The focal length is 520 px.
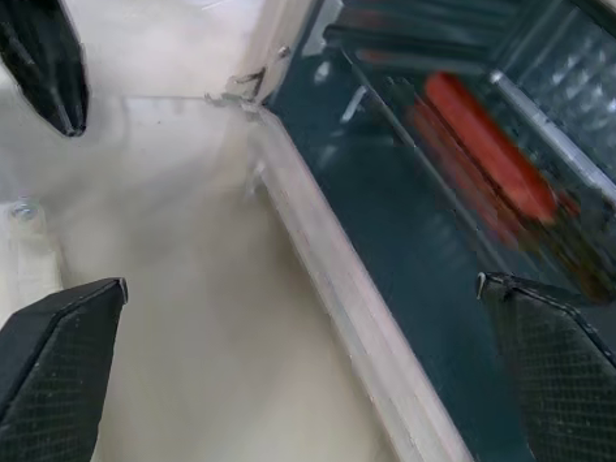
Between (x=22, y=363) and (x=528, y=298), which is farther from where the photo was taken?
(x=528, y=298)

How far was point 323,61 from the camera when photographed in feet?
0.997

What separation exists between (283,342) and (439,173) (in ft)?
0.425

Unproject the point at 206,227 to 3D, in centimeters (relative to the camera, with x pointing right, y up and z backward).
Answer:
(-5.8, 0.2, -28.9)

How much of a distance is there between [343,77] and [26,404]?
0.291 meters

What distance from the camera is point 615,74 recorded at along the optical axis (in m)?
0.363

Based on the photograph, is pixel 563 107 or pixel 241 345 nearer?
pixel 241 345

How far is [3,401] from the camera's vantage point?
0.058 m

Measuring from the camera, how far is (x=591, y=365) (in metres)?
0.070

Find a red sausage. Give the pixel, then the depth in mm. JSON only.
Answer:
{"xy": [483, 146], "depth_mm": 292}

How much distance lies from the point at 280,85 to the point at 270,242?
0.091 m

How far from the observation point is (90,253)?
0.241m

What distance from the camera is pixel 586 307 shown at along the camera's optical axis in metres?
0.078

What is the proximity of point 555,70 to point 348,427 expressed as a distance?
303mm

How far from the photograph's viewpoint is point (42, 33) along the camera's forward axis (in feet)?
0.664

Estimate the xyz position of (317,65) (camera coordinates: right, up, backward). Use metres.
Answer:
(0.005, 0.096, -0.303)

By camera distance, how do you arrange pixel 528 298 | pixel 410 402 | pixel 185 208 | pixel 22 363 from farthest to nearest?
pixel 185 208
pixel 410 402
pixel 528 298
pixel 22 363

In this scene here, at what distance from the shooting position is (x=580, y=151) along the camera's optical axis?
37.4 centimetres
